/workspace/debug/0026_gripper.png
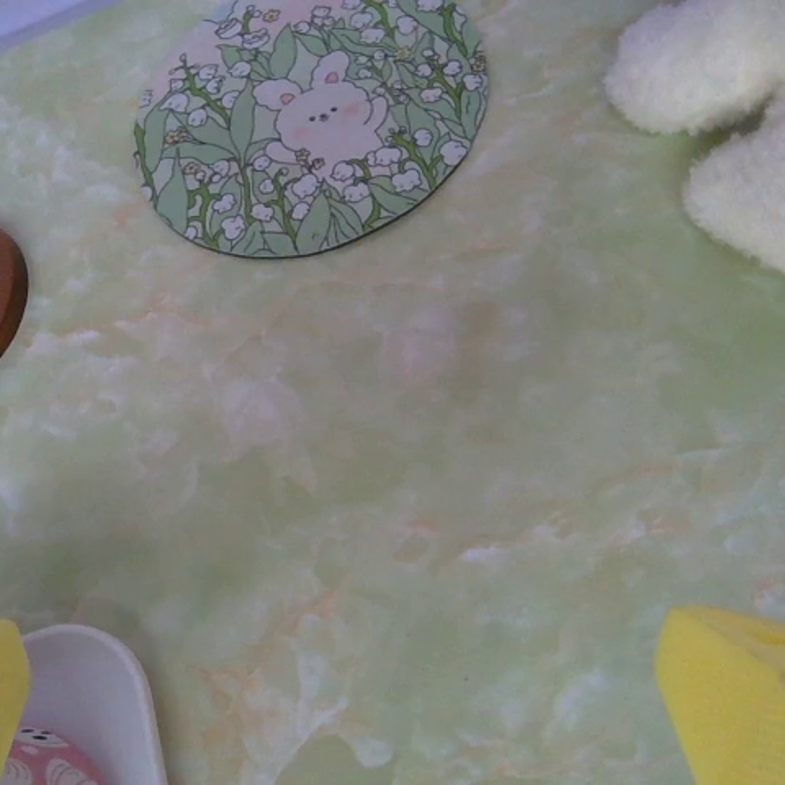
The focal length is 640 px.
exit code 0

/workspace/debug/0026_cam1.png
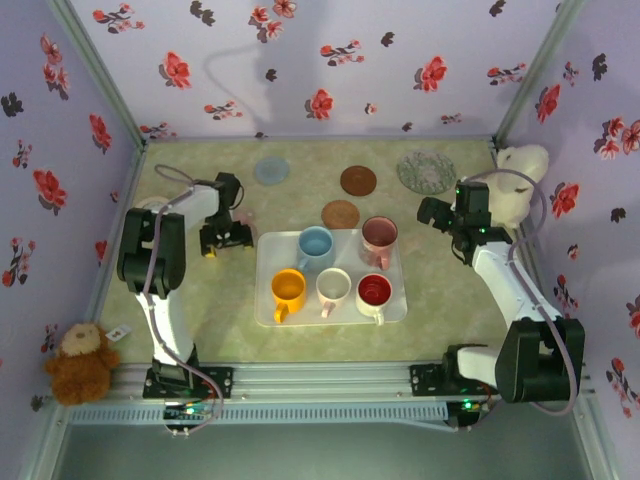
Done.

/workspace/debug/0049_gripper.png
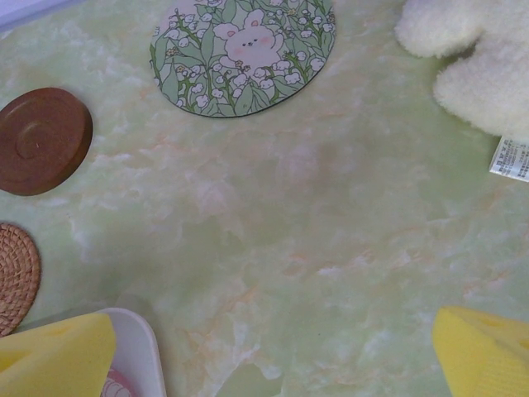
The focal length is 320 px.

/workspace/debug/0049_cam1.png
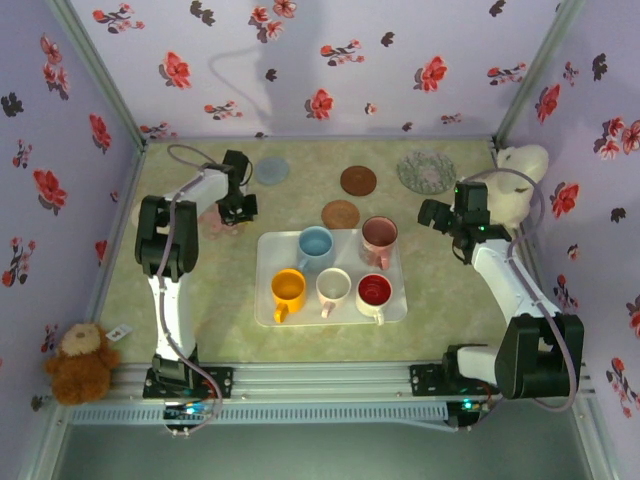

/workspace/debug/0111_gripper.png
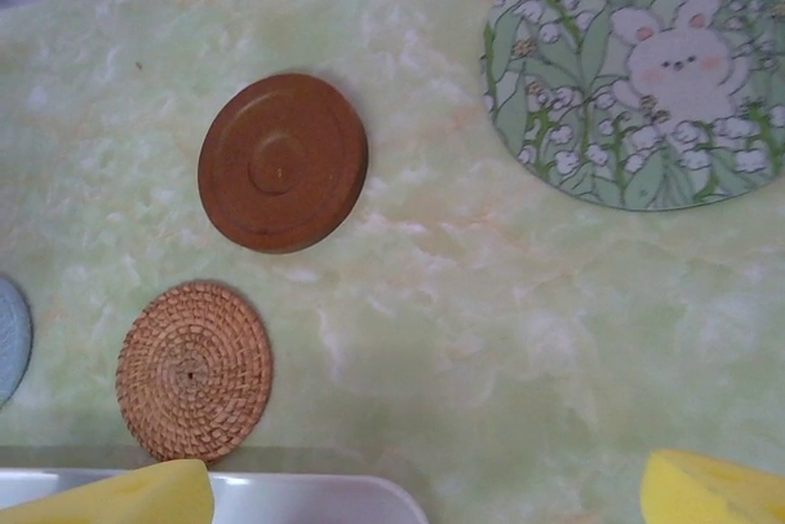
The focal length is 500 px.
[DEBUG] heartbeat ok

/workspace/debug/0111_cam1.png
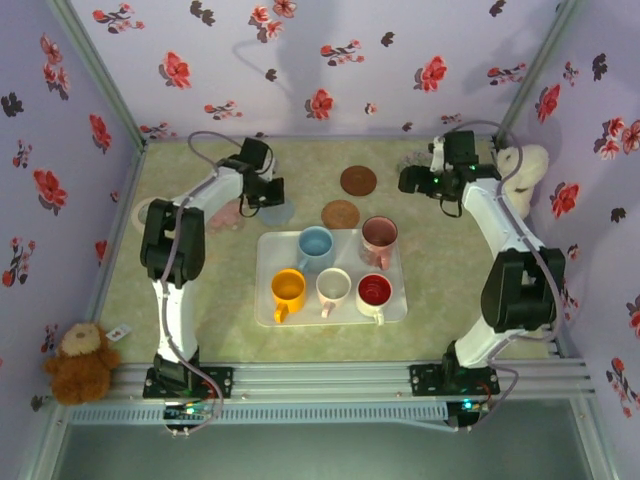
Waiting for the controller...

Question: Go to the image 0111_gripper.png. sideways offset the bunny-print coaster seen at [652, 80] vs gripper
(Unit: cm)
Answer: 12 centimeters right.

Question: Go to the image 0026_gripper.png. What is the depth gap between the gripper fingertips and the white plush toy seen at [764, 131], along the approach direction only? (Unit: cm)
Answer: 17 centimeters.

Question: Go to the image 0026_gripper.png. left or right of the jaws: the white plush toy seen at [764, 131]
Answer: Right.

